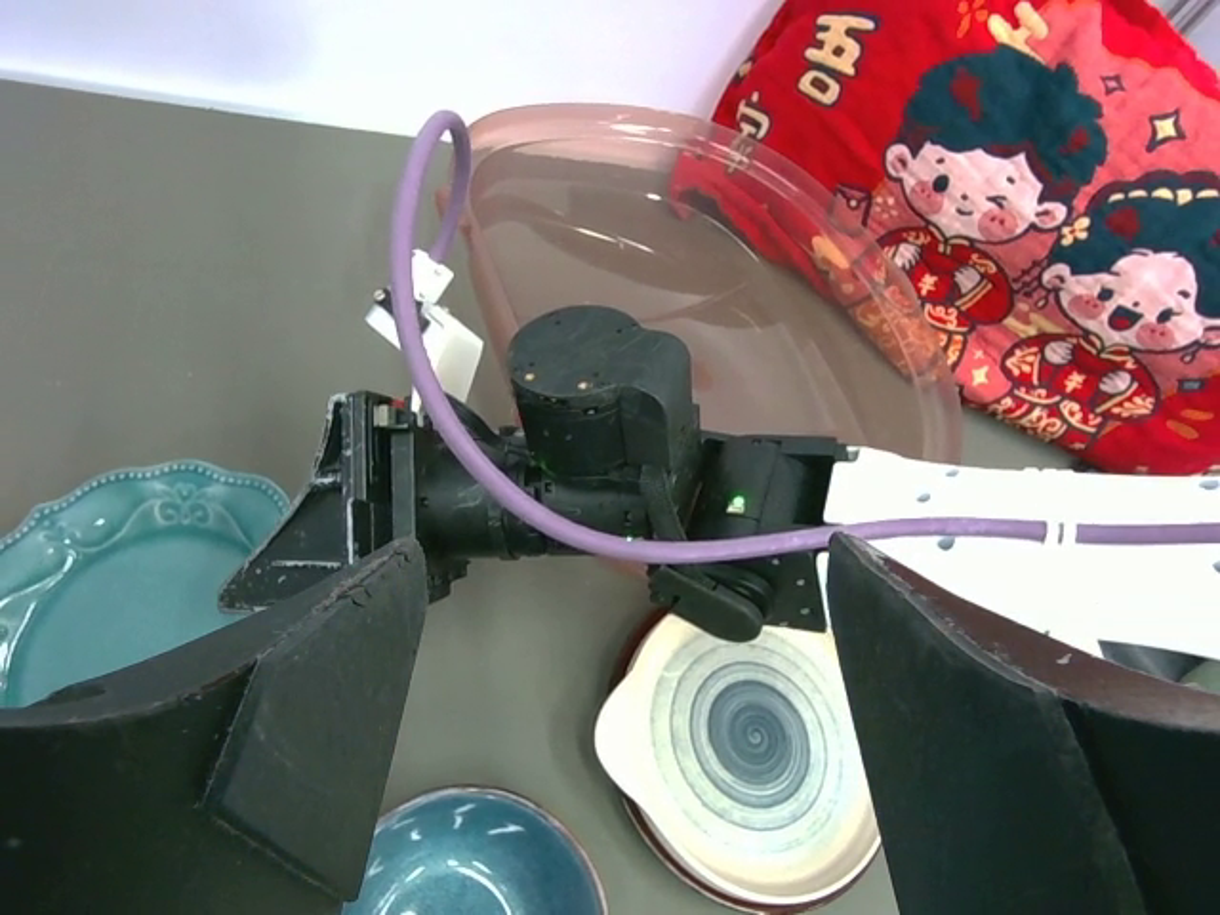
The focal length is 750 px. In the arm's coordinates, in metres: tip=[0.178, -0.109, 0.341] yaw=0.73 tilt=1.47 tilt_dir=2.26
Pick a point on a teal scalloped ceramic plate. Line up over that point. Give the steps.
Teal scalloped ceramic plate: pixel (117, 570)
Where the gripper would land: (448, 786)
Error right in the picture ~ -0.192 m
Error up in the picture ~ 0.111 m
Picture right, in the arm's axes = (cos(yaw), sin(yaw)) = (cos(0.73), sin(0.73)) = (0.745, 0.667)
Picture up, in the arm's axes = (-sin(yaw), cos(yaw)) = (-0.667, 0.745)
Move = error right * picture right + error up * picture up = -0.192 * (0.745, 0.667) + 0.111 * (-0.667, 0.745) = (-0.217, -0.045) m
New position = tip + move = (0.178, -0.109) + (-0.217, -0.045) = (-0.039, -0.154) m
Length of the move = sqrt((-0.217)**2 + (-0.045)**2) = 0.222 m
Already lined up (within 0.02 m)? 0.222 >= 0.02, so no
